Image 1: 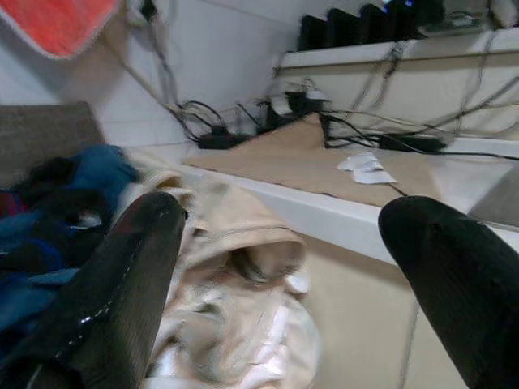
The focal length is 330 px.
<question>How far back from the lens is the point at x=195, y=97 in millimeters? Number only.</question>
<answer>830</answer>
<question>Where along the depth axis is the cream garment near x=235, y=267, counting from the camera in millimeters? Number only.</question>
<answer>286</answer>
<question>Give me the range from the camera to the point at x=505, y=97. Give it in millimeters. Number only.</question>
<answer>645</answer>
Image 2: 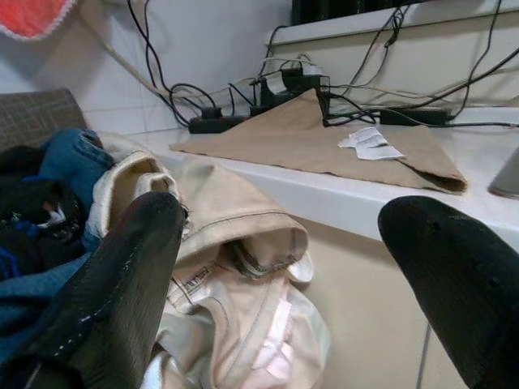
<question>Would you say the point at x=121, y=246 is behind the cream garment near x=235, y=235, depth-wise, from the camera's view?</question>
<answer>no</answer>
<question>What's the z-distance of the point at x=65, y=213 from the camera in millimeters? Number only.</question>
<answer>237</answer>
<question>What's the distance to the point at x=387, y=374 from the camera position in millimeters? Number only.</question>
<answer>310</answer>
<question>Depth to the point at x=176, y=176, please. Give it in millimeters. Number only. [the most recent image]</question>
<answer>226</answer>
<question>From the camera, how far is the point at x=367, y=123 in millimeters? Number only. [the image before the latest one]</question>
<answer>854</answer>
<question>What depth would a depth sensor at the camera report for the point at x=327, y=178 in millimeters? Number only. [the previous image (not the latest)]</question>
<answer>474</answer>
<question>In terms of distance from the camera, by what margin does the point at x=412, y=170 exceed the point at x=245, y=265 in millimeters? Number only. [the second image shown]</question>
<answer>93</answer>
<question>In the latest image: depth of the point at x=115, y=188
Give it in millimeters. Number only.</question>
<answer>220</answer>
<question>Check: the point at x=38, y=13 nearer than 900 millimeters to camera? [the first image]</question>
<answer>yes</answer>
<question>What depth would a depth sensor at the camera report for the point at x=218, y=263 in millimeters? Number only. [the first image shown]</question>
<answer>263</answer>
